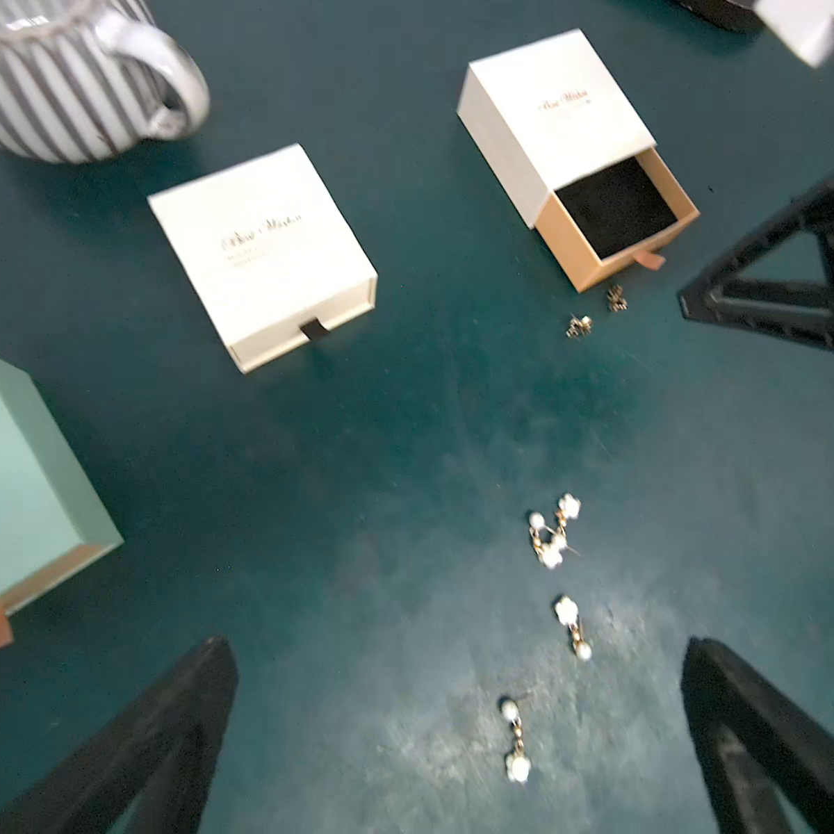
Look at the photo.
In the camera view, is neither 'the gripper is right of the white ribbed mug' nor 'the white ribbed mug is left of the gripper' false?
Yes

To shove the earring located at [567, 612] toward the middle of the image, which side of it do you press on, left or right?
Right

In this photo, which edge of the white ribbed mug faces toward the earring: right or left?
Right

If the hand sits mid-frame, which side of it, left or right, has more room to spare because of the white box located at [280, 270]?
Right

